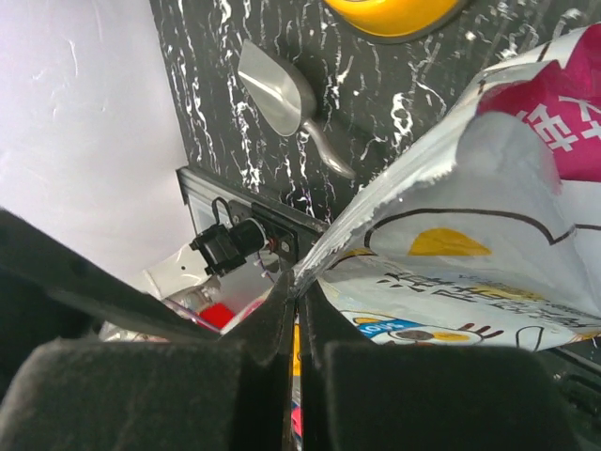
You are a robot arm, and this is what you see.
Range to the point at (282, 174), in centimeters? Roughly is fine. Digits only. 59
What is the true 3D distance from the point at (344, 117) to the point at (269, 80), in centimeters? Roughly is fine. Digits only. 11
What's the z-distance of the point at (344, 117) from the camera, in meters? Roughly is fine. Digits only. 0.45
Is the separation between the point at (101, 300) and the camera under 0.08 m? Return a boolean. false
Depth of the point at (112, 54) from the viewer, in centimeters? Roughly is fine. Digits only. 69
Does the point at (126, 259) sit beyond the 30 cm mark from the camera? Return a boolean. true
